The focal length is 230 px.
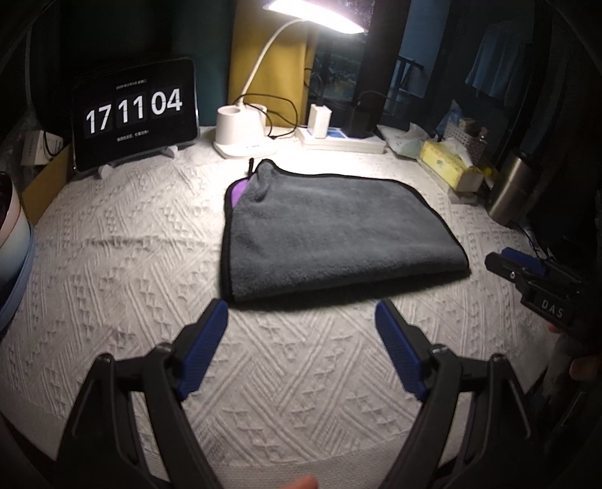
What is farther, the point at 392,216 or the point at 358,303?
the point at 392,216

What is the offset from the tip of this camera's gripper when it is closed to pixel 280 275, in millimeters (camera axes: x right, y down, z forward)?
(-15, -7, 61)

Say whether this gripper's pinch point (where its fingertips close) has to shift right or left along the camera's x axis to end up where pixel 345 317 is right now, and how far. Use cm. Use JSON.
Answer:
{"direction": "right", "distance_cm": 4.1}

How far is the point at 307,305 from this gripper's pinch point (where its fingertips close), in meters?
0.073

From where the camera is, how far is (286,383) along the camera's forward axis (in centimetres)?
15.0

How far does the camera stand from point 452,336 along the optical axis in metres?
0.189

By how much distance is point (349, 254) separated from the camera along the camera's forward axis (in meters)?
0.218

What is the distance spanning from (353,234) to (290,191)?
9.8cm

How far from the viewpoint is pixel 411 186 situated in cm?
35.5

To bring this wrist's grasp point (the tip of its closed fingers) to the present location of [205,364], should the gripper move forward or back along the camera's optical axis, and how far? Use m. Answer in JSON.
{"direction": "back", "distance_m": 0.050}

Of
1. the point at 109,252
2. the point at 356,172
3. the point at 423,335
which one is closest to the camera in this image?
the point at 423,335

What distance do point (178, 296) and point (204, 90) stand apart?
15.81 inches

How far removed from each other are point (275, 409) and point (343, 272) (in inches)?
5.04

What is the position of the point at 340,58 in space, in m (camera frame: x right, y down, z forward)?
(0.129, -0.575, 0.544)

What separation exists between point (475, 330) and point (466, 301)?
40 millimetres

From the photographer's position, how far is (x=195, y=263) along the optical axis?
20.8 centimetres

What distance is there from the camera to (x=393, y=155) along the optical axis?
0.475m

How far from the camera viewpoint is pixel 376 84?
48.2cm

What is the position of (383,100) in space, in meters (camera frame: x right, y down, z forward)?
(0.233, -0.390, 0.518)

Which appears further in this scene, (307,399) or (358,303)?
(358,303)

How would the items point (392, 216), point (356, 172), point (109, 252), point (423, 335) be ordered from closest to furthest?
point (423, 335)
point (109, 252)
point (392, 216)
point (356, 172)

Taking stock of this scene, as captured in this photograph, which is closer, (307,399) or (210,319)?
(210,319)

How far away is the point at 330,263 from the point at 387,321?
108 millimetres

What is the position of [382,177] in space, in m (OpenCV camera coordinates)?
(0.151, -0.118, 0.388)

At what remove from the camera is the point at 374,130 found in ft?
1.757

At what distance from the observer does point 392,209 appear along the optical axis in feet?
0.991

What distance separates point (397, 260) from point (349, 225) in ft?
0.242
